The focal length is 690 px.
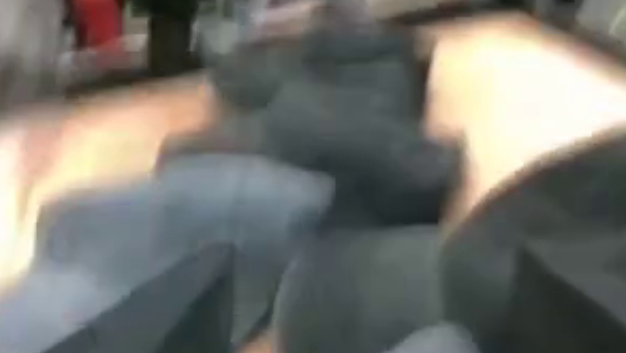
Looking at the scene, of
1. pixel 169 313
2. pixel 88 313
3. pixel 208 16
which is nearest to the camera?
pixel 169 313

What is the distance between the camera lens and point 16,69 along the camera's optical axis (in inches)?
27.53

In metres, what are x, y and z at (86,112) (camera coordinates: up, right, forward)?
(0.064, -0.225, 0.680)

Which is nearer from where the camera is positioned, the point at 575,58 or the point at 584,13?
the point at 575,58

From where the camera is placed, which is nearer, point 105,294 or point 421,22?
point 105,294

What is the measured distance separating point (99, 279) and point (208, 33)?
0.418 meters

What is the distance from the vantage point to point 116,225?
35.9 centimetres

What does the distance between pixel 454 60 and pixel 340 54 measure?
0.459 feet

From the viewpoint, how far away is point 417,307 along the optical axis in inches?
11.85

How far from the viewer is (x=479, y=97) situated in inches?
22.69

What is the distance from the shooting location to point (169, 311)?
7.9 cm

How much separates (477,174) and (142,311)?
1.343 feet

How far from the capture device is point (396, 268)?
0.323 m

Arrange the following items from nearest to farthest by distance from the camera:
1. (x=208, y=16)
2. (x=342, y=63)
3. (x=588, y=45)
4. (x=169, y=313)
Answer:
(x=169, y=313) < (x=342, y=63) < (x=588, y=45) < (x=208, y=16)

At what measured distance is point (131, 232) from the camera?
35.4cm

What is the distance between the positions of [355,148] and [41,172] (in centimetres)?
29.4

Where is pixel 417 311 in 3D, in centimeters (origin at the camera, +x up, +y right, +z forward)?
(-5.7, 4.5, 29.9)

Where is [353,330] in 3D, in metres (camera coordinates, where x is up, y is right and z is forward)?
(-0.066, 0.017, 0.301)

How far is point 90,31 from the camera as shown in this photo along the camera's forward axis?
263.3 cm

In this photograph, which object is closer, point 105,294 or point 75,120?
point 105,294

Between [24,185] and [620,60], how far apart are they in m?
0.509

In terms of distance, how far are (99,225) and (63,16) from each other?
8.219 feet

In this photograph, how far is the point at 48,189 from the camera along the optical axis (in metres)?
0.541
